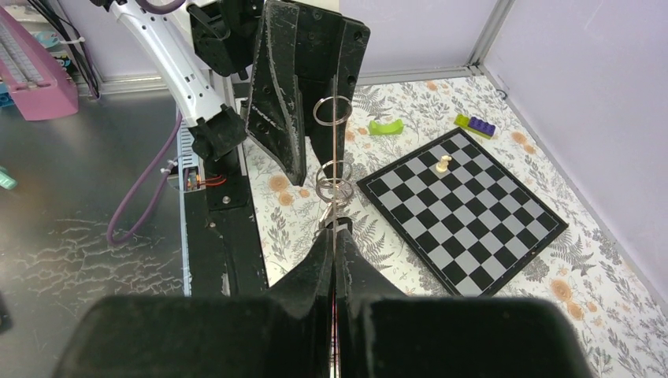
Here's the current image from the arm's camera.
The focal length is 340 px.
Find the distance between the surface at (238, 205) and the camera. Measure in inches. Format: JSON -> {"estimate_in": 25.0}
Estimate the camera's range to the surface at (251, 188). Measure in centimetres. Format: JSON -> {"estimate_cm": 66.6}
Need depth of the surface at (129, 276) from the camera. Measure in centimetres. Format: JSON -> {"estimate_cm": 54.4}
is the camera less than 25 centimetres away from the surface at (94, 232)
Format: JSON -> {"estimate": false}
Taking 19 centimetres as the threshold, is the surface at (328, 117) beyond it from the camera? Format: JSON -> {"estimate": true}
